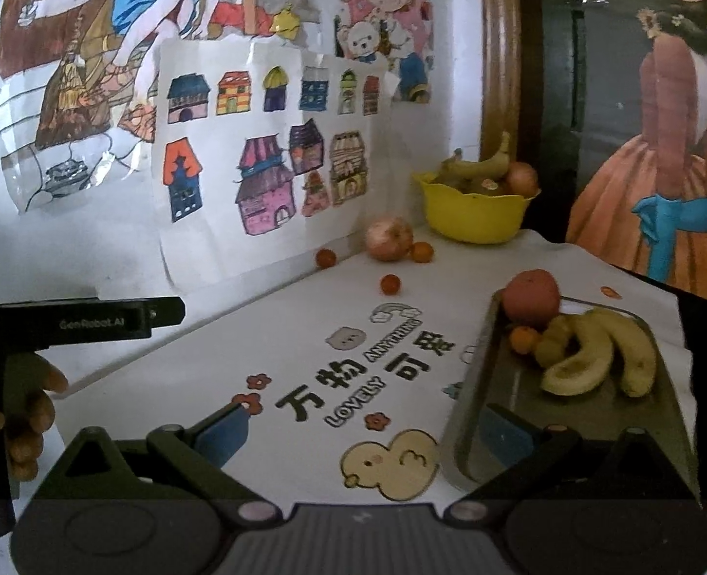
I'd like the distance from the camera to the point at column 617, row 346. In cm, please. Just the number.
29.6
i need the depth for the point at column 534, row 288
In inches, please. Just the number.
13.8
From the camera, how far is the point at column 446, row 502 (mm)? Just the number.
192
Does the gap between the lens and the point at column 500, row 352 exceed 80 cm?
no
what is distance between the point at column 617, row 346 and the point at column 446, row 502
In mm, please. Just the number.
250
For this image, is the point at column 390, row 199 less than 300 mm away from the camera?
no
